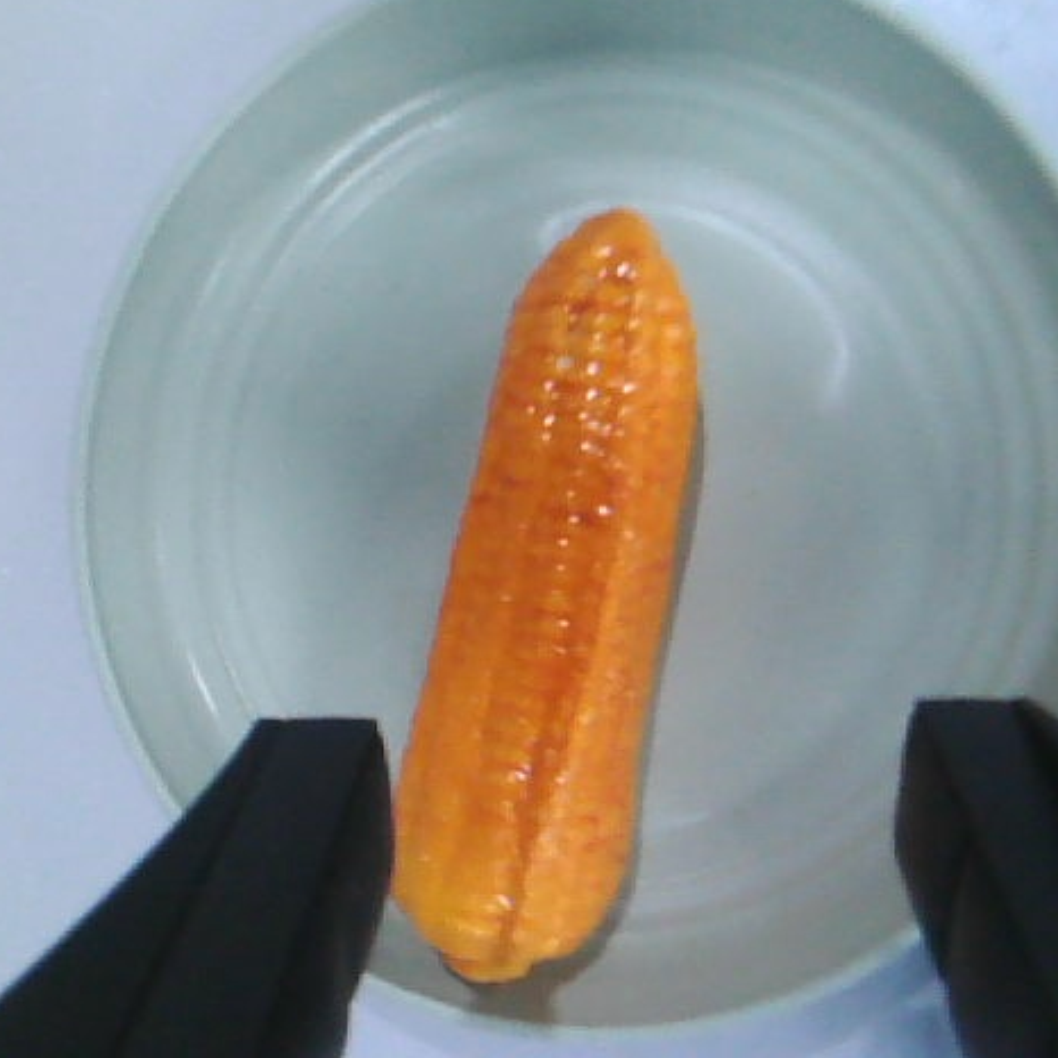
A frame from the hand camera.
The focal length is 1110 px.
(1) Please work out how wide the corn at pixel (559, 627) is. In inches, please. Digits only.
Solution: 1.6
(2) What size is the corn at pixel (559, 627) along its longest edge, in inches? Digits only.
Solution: 5.4
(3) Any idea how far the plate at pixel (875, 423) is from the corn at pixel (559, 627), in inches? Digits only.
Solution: 3.0
